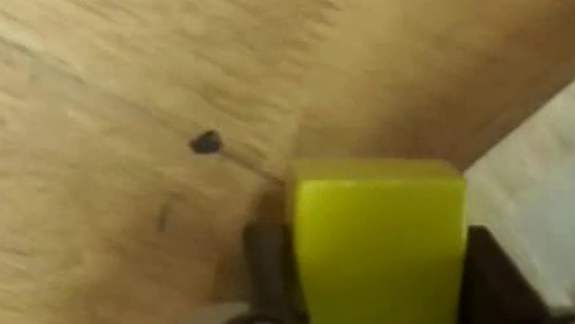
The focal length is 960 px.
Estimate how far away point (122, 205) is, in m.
0.191
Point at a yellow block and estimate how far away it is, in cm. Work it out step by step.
Location: (377, 206)
Edges: (296, 264), (461, 264)
Size in the image = 461 - 296 = 165 px
Actual size ≈ 2.7 cm
Distance = focal length · actual size / size in the image = 960 · 2.7 / 165 = 15.7 cm
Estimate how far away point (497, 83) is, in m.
0.190
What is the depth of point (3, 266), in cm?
19.2
